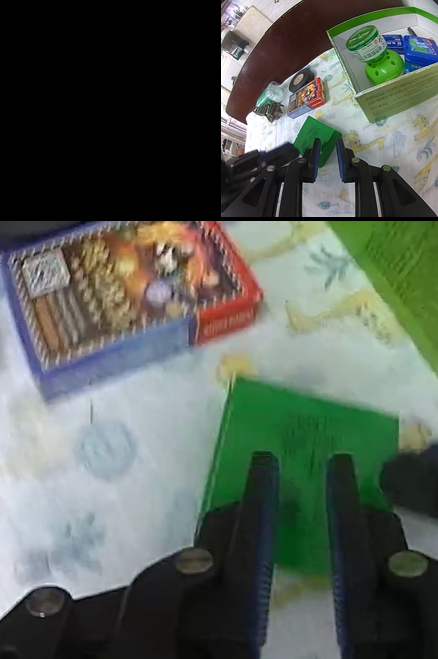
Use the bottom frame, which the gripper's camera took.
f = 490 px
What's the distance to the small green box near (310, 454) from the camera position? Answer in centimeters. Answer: 13.8 centimeters, roughly.
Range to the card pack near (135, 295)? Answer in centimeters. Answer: It's roughly 16.6 centimeters from the lens.
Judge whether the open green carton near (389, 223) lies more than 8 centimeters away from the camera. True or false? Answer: true
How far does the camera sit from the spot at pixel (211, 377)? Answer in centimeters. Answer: It's roughly 17.8 centimeters from the lens.
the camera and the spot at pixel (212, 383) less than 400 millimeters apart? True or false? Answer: true
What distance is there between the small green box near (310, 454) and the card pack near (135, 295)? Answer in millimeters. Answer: About 83 millimeters.
